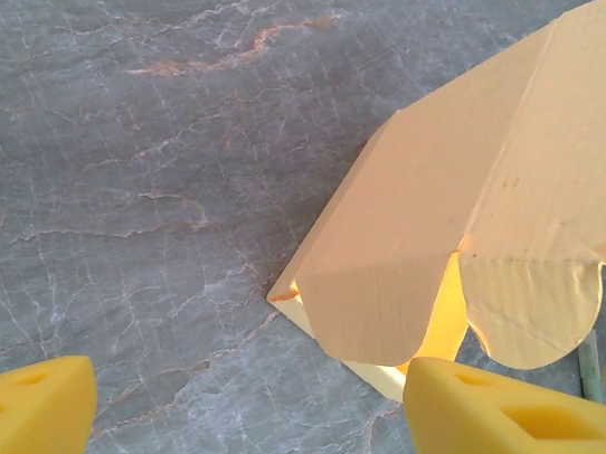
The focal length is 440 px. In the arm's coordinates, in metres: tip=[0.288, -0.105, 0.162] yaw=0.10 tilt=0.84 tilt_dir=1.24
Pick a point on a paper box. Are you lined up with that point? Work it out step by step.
Paper box: pixel (466, 218)
Spot straight below the gripper: (132, 360)
Error right in the picture ≈ 0.092 m
Error up in the picture ≈ 0.049 m
Picture right, in the arm's axes = (cos(yaw), sin(yaw)) = (cos(0.10), sin(0.10)) = (0.995, 0.100)
Picture up, in the arm's axes = (-sin(yaw), cos(yaw)) = (-0.100, 0.995)
Move = error right × picture right + error up × picture up = 0.092 × (0.995, 0.100) + 0.049 × (-0.100, 0.995) = (0.087, 0.058) m
Target = tip + move = (0.288, -0.105) + (0.087, 0.058) = (0.375, -0.047) m
Length of the move = √(0.087² + 0.058²) = 0.105 m
Lined up (within 0.02 m)? 0.105 ≥ 0.02, so no
